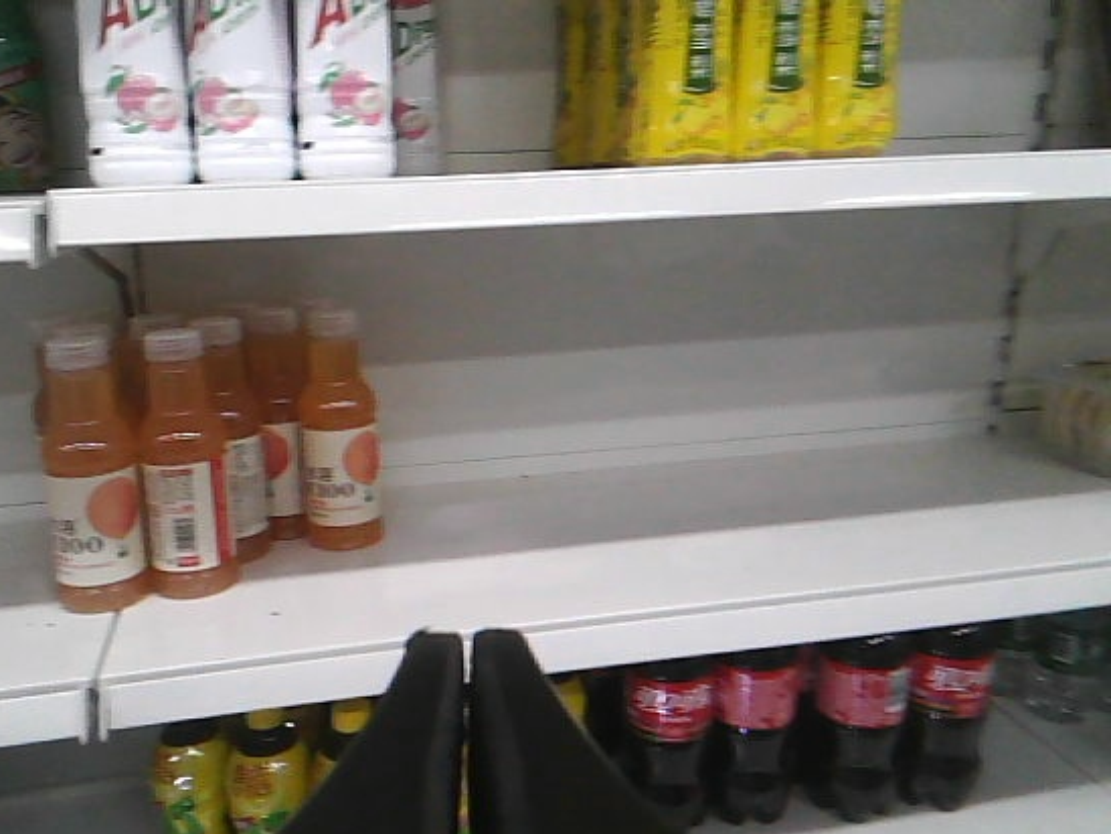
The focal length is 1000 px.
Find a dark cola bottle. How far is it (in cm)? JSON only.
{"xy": [937, 760], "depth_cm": 93.4}
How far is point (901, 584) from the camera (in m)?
0.736
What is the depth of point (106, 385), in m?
0.707
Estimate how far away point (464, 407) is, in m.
0.983
